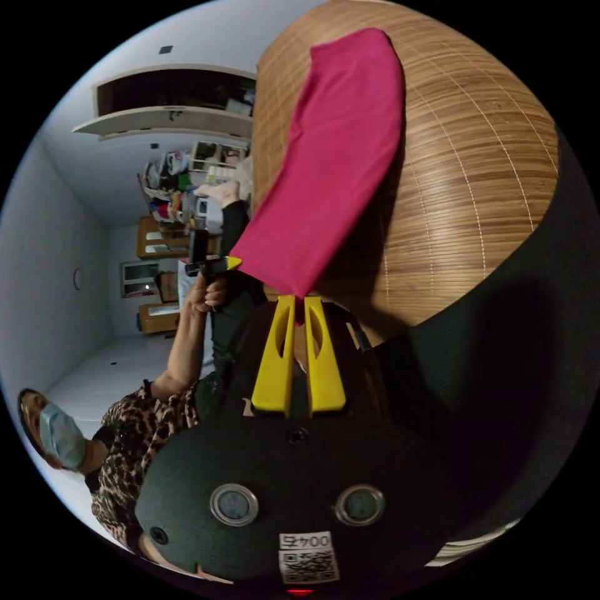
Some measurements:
> Could you estimate how far the point at (205, 190) is from the camera (cm)?
79.0
> So how far away from us is the point at (233, 212) in this picture (cm)?
72.3
> I need to know which of the point at (149, 365) and the point at (161, 274) is farther from the camera.
point at (161, 274)
> Looking at this photo, what's the depth of the point at (343, 459) (cm)?
3.9
> Quick one: the point at (327, 451) or the point at (195, 214), which is farther out from the camera?
point at (195, 214)
